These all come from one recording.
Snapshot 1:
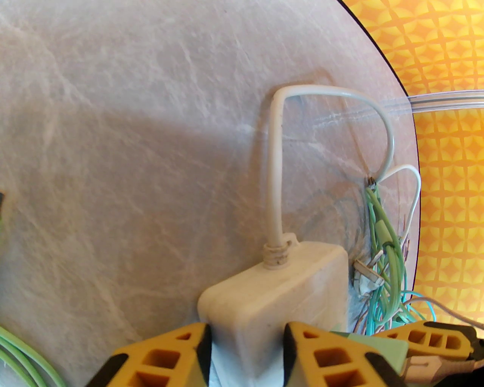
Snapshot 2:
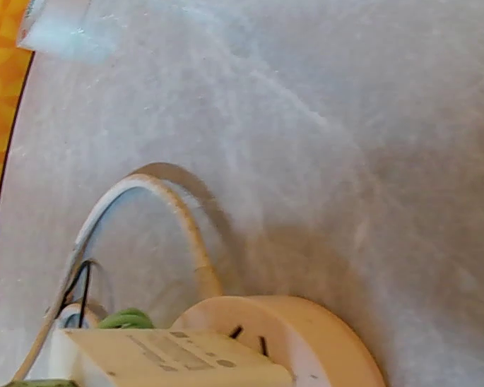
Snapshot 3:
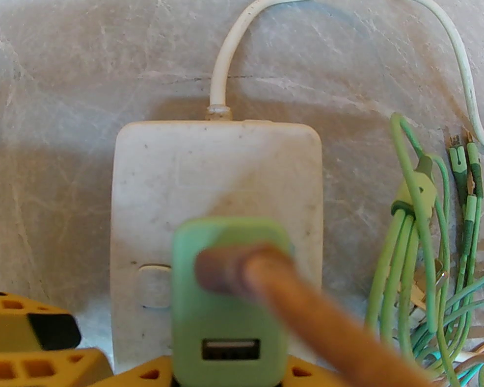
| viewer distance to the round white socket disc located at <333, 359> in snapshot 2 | 13.3cm |
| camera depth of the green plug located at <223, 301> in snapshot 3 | 6.9cm |
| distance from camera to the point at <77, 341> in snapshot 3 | 11.9cm |
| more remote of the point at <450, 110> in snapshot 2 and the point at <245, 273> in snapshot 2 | the point at <245, 273> in snapshot 2 |
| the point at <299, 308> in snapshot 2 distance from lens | 15.4cm |
